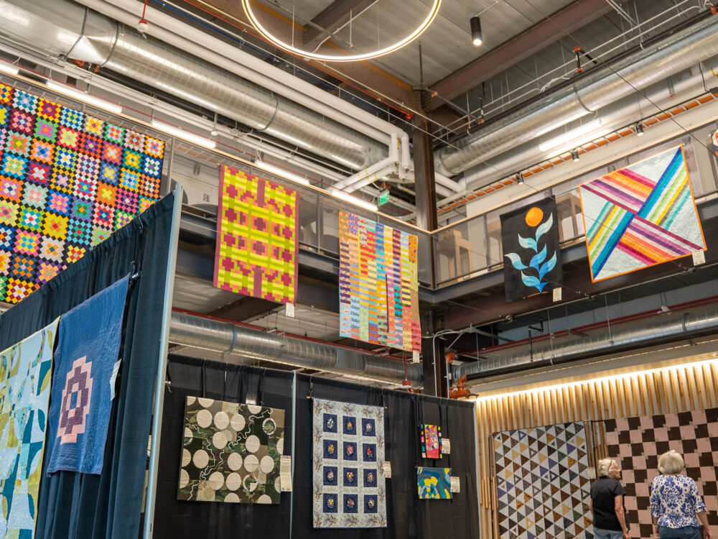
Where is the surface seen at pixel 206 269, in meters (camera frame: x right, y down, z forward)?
(-2.12, 0.00, 8.70)

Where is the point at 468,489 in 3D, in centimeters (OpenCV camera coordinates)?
(140, 281, 805)

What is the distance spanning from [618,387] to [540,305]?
143 inches

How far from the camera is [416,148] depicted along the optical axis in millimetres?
13180

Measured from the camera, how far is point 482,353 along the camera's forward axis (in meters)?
15.5

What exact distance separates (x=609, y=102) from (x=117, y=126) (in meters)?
8.61

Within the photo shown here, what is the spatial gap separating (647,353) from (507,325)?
329cm

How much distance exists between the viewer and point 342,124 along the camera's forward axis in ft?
42.1

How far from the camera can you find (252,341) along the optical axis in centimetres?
1043

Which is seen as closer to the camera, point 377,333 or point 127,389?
point 127,389

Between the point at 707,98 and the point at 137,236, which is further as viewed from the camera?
the point at 707,98

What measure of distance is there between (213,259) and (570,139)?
285 inches

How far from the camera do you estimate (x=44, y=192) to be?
7676mm

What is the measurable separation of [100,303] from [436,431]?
489 cm

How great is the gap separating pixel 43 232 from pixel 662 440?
10.2 meters

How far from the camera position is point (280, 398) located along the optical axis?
6312 mm

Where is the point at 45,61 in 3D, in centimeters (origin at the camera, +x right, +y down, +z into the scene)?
(-521, -345, 1042)

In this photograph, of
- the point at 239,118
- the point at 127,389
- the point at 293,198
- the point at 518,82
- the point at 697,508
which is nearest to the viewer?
the point at 127,389

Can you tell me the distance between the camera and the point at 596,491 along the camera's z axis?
271 inches

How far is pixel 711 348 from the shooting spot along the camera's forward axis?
1086 centimetres

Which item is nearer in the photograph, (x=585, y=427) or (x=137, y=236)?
(x=137, y=236)

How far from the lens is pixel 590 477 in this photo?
1148 centimetres

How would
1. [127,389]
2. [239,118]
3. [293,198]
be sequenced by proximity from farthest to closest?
[239,118], [293,198], [127,389]
